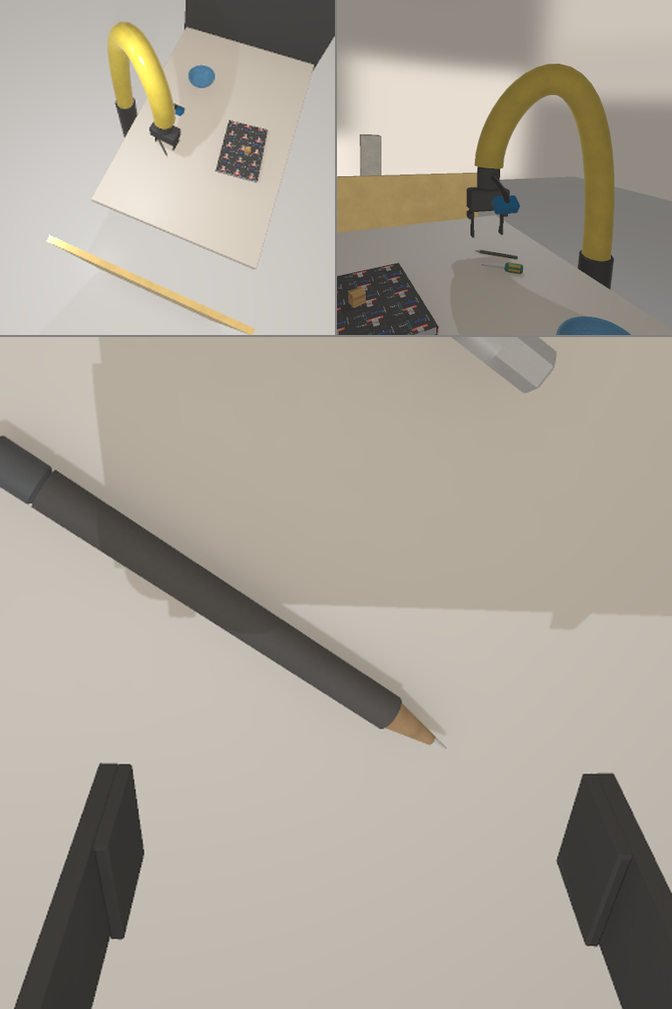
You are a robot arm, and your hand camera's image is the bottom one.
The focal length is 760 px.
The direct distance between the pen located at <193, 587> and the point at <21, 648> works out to 0.049 m.
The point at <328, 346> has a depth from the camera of 0.145 m.
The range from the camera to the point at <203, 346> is 0.144 m.
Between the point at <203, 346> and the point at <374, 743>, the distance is 0.101 m.
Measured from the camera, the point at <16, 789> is 0.201 m away.
